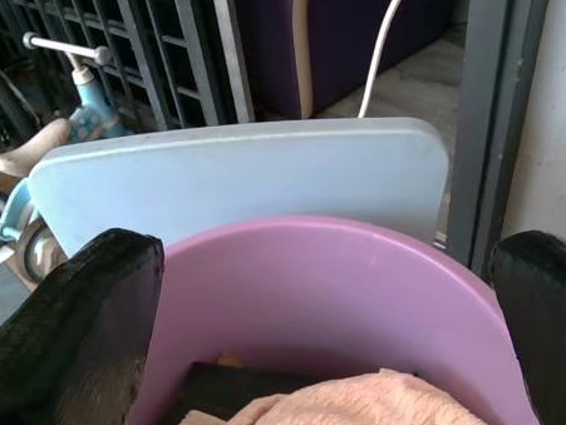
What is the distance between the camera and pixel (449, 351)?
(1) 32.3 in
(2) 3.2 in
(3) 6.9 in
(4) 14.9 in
(4)
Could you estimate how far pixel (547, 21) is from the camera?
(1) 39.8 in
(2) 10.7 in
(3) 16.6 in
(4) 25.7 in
(4)
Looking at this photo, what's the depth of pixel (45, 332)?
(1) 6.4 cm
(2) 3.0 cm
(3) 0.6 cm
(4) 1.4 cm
(1)
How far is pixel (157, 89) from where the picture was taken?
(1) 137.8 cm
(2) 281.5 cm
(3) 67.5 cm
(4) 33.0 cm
(1)
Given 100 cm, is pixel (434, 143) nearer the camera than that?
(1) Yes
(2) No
(1)
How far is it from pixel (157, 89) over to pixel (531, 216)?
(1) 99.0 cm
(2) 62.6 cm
(1)
